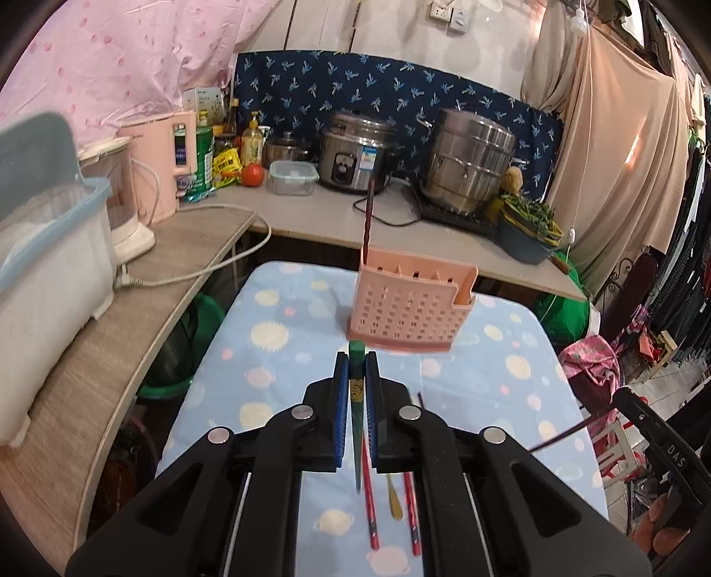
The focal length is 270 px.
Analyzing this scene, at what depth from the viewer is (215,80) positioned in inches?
29.43

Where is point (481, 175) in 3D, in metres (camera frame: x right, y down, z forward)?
(0.364, -0.329, 0.694)

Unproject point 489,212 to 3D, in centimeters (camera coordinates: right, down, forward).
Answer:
(45.9, -26.0, 83.8)

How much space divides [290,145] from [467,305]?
0.86m

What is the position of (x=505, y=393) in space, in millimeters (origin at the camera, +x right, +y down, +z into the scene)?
(251, 178, 388)

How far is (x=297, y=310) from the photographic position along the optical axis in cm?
47.2

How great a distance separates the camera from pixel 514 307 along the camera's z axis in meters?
0.60

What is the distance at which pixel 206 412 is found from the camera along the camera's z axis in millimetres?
288

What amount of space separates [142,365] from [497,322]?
2.092 feet

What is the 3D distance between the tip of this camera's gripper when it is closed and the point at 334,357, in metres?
0.29

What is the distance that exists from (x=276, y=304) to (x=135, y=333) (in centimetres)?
25.4

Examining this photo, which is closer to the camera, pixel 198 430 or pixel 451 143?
pixel 198 430

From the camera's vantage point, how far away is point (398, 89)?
2.783 feet

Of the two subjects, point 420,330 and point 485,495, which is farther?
point 420,330

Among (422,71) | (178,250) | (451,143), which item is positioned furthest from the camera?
(422,71)

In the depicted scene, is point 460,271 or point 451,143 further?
point 451,143

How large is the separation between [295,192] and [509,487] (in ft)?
2.70

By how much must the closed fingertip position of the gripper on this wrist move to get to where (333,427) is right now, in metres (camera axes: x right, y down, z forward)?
(-0.007, 0.006, -0.059)

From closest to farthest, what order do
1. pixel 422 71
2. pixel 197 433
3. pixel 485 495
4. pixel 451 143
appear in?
1. pixel 485 495
2. pixel 197 433
3. pixel 451 143
4. pixel 422 71

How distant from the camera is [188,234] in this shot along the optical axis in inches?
18.81

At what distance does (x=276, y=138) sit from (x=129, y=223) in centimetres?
73.2

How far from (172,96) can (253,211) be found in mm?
566

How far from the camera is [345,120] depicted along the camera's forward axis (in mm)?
728

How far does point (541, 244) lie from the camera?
0.69 meters

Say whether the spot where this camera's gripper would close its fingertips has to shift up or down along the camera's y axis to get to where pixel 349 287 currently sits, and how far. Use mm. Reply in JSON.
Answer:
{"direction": "up", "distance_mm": 35}

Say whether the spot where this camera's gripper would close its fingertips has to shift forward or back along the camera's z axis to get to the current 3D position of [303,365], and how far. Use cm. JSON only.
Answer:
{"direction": "forward", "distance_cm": 25.2}

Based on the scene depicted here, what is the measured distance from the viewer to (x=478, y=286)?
833 mm
